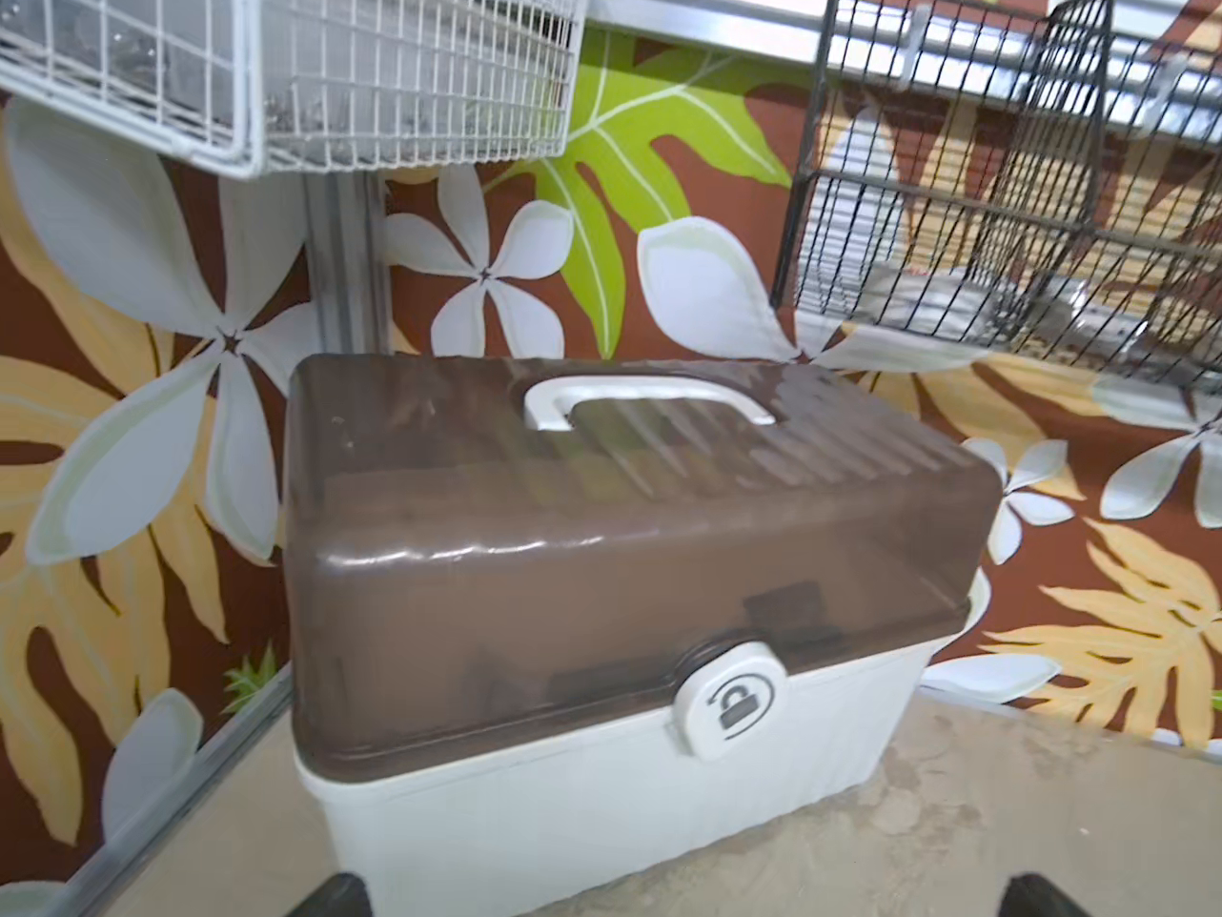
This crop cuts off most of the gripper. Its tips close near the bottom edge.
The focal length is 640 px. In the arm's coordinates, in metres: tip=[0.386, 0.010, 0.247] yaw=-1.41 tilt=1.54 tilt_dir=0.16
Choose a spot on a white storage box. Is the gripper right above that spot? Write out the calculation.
White storage box: at (629, 579)
Spot straight below the gripper: below the picture
Gap right in the picture ≈ -0.015 m
Gap up in the picture ≈ 0.139 m
Picture right, in the arm's axes = (cos(yaw), sin(yaw)) = (cos(-1.41), sin(-1.41)) = (0.160, -0.987)
Picture up, in the arm's axes = (-sin(yaw), cos(yaw)) = (0.987, 0.160)
Move = gap right · picture right + gap up · picture up = -0.015 · (0.160, -0.987) + 0.139 · (0.987, 0.160) = (0.135, 0.037) m
Target = tip + move = (0.386, 0.010) + (0.135, 0.037) = (0.521, 0.047) m
Length of the move = √(0.135² + 0.037²) = 0.140 m
Lined up (within 0.02 m)? 0.140 ≥ 0.02, so no
